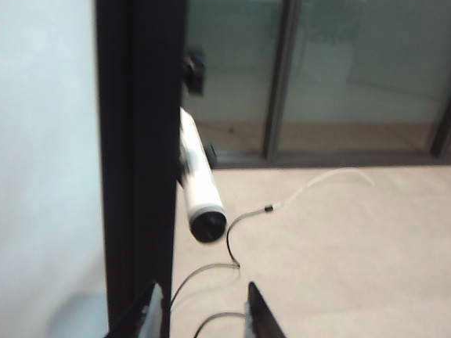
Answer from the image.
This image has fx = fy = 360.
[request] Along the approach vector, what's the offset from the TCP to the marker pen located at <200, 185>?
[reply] I'd say 6.5 cm.
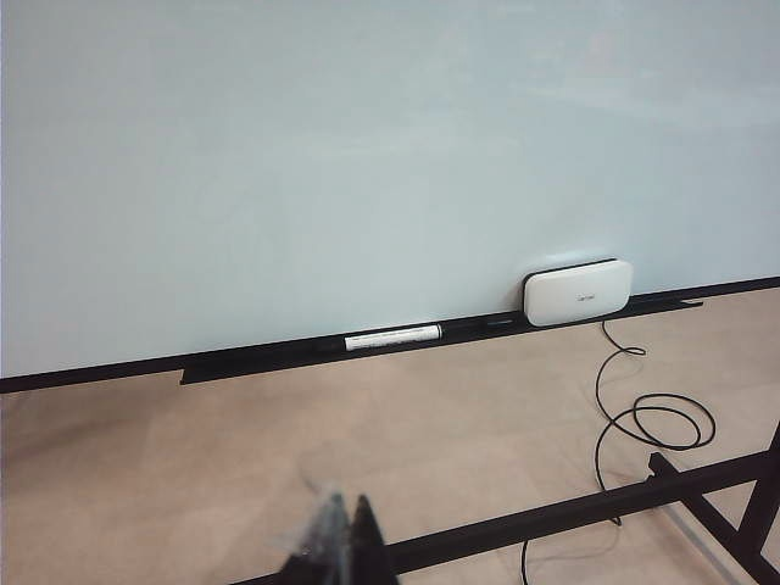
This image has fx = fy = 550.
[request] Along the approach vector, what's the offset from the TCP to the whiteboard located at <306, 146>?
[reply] I'd say 43.6 cm.
